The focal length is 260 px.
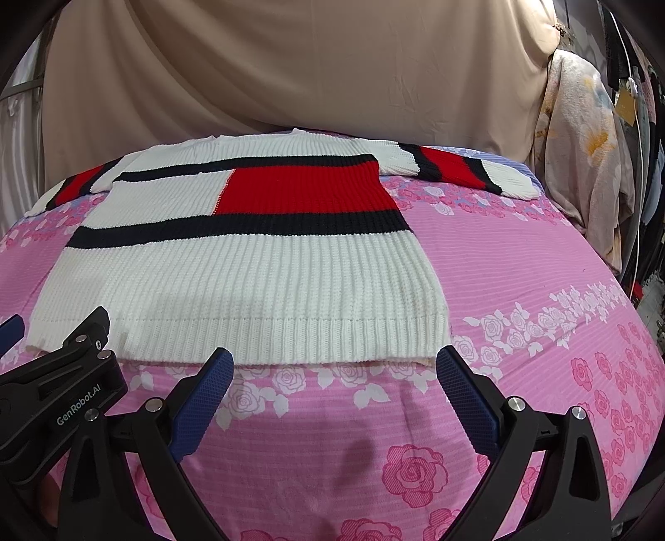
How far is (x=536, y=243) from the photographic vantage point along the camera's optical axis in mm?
311

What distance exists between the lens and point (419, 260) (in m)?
0.241

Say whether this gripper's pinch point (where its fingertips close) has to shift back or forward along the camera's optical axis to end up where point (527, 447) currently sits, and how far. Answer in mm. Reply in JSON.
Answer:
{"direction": "back", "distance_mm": 85}

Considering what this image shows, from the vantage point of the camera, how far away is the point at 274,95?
45.3 cm

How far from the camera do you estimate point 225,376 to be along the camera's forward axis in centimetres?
10.1

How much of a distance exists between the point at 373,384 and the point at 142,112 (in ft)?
2.542

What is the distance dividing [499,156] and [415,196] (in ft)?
1.288

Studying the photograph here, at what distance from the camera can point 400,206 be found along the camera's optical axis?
0.317 m

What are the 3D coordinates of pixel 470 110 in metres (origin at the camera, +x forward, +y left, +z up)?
(0.478, -0.338, 0.428)

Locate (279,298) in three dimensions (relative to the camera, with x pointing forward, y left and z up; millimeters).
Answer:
(208, 45, -13)

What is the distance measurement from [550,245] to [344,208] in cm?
34.5

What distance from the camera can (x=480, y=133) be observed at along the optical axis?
511 mm

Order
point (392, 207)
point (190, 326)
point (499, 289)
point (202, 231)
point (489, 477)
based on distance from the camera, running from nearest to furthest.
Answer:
point (489, 477), point (190, 326), point (499, 289), point (202, 231), point (392, 207)

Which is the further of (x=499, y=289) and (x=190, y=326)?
(x=499, y=289)

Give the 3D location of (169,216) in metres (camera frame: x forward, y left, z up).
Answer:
(0.265, 0.204, 0.080)

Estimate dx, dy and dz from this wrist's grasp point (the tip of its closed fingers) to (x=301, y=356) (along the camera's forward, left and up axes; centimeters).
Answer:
(4.7, 2.5, -1.6)

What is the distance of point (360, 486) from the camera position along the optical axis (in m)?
0.121

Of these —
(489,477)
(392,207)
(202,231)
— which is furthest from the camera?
(392,207)

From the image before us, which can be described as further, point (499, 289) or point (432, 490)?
point (499, 289)

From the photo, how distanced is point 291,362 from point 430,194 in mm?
314

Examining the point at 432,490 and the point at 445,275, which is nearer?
the point at 432,490

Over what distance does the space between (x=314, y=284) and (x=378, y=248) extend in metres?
0.079

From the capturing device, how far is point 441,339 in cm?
18.4

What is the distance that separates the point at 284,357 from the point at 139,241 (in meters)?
0.226

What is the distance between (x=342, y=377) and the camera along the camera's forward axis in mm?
173

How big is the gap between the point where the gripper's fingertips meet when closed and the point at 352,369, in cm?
5.6

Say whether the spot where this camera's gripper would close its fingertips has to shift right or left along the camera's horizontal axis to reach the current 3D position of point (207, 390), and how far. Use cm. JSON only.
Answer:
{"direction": "left", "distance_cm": 5.0}
